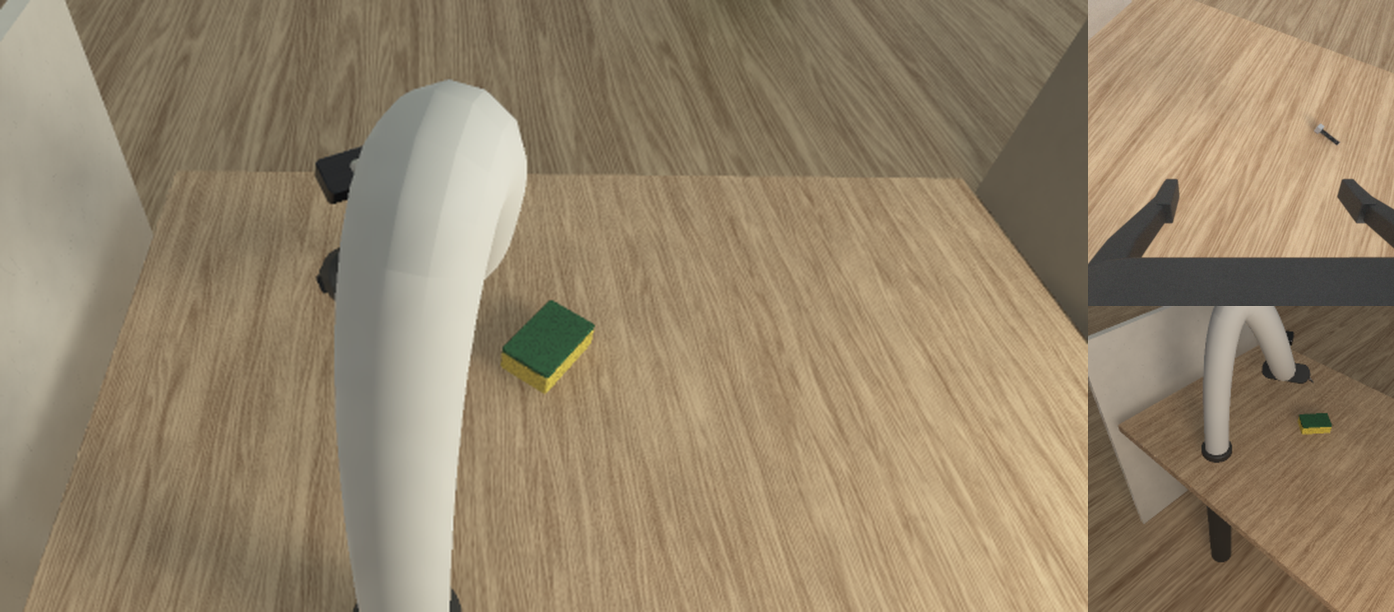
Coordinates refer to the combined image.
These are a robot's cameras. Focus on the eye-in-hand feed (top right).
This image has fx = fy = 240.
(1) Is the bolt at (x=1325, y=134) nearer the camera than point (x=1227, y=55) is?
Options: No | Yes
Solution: Yes
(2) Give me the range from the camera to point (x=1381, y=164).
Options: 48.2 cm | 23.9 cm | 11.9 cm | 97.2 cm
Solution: 23.9 cm
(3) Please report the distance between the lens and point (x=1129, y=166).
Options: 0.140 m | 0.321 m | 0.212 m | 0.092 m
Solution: 0.212 m
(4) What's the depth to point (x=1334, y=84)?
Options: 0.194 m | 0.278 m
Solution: 0.278 m
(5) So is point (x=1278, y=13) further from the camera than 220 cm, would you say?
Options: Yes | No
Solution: No
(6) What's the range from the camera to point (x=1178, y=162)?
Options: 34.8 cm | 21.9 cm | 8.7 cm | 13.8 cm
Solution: 21.9 cm
